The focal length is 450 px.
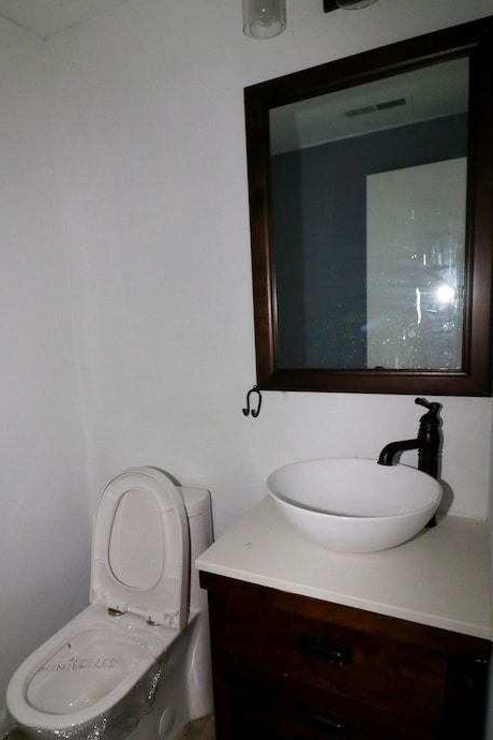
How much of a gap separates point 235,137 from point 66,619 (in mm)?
1914

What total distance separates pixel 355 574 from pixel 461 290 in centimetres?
78

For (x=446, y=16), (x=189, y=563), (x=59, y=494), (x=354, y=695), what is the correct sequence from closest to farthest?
(x=354, y=695), (x=446, y=16), (x=189, y=563), (x=59, y=494)

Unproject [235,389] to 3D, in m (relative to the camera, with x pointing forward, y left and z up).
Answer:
(1.54, 0.04, -0.07)

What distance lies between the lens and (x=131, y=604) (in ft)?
4.79

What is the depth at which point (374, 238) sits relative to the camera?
51.8 inches

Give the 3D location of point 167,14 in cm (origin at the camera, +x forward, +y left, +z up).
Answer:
(151, 26, 114)

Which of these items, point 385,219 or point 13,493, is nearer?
point 385,219

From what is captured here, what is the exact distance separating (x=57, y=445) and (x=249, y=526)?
2.98 feet

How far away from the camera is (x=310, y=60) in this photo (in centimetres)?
135

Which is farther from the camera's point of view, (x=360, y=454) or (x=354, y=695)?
(x=360, y=454)

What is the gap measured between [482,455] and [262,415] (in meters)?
0.65

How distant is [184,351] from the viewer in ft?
5.26

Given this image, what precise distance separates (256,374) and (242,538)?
0.53 metres

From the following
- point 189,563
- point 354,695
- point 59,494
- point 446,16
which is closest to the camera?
point 354,695

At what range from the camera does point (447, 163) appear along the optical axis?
123 centimetres

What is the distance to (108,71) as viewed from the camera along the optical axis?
162 centimetres

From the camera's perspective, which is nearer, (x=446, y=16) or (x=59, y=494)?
(x=446, y=16)

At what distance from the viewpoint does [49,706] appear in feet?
3.89

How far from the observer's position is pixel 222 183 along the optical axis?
148 cm

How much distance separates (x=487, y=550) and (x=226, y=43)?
5.29 ft

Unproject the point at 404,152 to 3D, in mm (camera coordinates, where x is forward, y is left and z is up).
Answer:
(1283, -427, 585)

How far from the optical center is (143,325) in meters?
1.67
